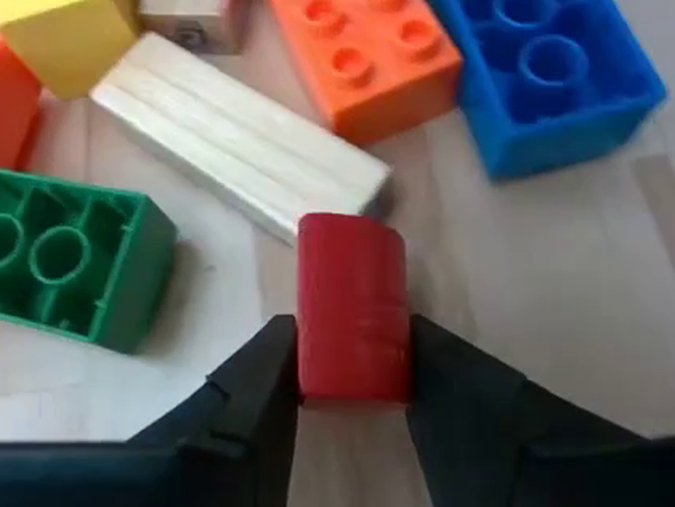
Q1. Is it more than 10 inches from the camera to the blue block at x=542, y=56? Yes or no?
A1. No.

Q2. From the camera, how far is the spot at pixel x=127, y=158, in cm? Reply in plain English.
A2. The spot at pixel x=127, y=158 sits 13.5 centimeters from the camera.

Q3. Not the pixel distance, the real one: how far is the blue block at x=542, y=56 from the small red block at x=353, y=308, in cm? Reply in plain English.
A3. The distance separating the blue block at x=542, y=56 and the small red block at x=353, y=308 is roughly 7.1 centimeters.

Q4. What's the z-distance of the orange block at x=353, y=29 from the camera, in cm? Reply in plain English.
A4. From where the picture was taken, the orange block at x=353, y=29 is about 11.9 centimeters away.

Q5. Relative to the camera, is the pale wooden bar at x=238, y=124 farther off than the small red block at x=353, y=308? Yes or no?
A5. Yes.

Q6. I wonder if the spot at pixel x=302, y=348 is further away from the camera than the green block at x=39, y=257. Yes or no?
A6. No.

